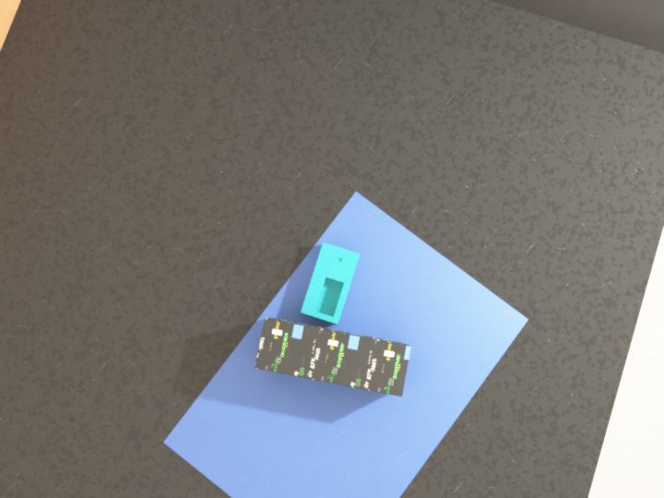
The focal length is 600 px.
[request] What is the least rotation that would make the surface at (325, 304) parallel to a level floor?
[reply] 0°
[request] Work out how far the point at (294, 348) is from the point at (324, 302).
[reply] 9 centimeters
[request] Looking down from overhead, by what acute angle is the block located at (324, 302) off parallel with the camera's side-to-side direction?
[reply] 72°
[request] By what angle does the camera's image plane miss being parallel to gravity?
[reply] 84°
